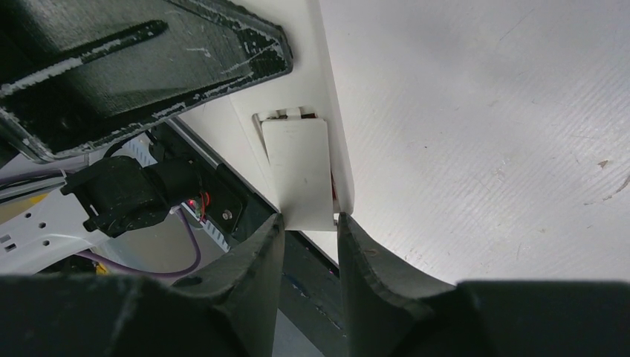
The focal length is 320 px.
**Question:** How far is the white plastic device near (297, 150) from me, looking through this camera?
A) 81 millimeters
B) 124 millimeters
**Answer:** B

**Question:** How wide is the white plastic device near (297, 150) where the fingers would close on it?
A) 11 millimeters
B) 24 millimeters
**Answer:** B

